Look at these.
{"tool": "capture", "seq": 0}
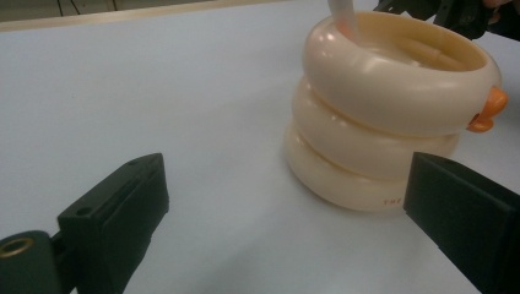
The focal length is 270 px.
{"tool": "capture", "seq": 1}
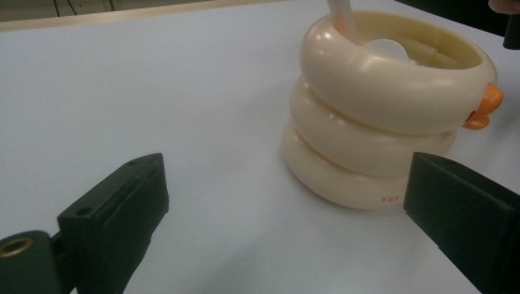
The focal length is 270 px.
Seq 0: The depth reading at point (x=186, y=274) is 0.143 metres.
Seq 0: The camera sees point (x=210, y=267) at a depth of 0.147 metres.
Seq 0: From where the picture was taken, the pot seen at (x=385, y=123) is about 0.125 metres away.
